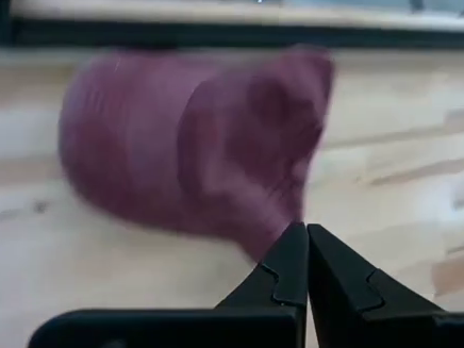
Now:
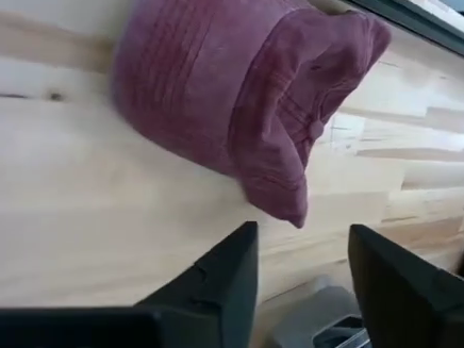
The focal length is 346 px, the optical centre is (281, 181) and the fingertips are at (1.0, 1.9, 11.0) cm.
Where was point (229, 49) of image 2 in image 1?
[151, 126]
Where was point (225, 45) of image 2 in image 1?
[146, 124]
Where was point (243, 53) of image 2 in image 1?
[167, 124]
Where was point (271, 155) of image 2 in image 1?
[228, 204]
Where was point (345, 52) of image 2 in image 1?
[278, 93]
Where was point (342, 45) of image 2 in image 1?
[268, 87]
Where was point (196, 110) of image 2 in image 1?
[143, 184]
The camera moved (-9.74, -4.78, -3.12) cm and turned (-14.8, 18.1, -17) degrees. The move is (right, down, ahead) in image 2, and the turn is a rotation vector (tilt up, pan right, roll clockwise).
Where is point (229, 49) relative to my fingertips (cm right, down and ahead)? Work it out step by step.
Same point in image 1: (151, 126)
Lens distortion: small
With the camera's turn undone = (151, 126) rotated by (14.8, -18.1, 17) degrees = (28, -62)
Disparity in x = 28 - 229 = -201 px
Pixels from centre = 28 - 281 = -253 px
Depth = (focal length * move right - pixels from centre * move ahead) / disparity = (346 * (-9.74) - (-253) * (-3.12)) / (-201) = (-3370.04 - 789.36) / (-201) = -4159.4 / (-201) = 20.7 cm
Right of the camera = (x - centre x) * depth / focal length = (229 - 281) * 20.7 / 346 = -3.1 cm
Down from the camera = (y - centre y) * depth / focal length = (49 - 181) * 20.7 / 346 = -7.9 cm
Offset = (right, down, depth) - fingertips = (-3.1, -7.9, 20.7) - (1.0, 1.9, 11.0) = (-4.1, -9.8, 9.7) cm
Would the fingertips close on that exact spot? no
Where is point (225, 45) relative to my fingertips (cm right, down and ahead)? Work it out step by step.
Same point in image 1: (146, 124)
Lens distortion: small
With the camera's turn undone = (146, 124) rotated by (14.8, -18.1, 17) degrees = (21, -68)
Disparity in x = 21 - 225 = -204 px
Pixels from centre = 21 - 281 = -260 px
Depth = (focal length * move right - pixels from centre * move ahead) / disparity = (346 * (-9.74) - (-260) * (-3.12)) / (-204) = (-3370.04 - 811.2) / (-204) = -4181.24 / (-204) = 20.5 cm
Right of the camera = (x - centre x) * depth / focal length = (225 - 281) * 20.5 / 346 = -3.3 cm
Down from the camera = (y - centre y) * depth / focal length = (45 - 181) * 20.5 / 346 = -8.1 cm
Offset = (right, down, depth) - fingertips = (-3.3, -8.1, 20.5) - (1.0, 1.9, 11.0) = (-4.3, -10.0, 9.5) cm
Would the fingertips close on that exact spot? no
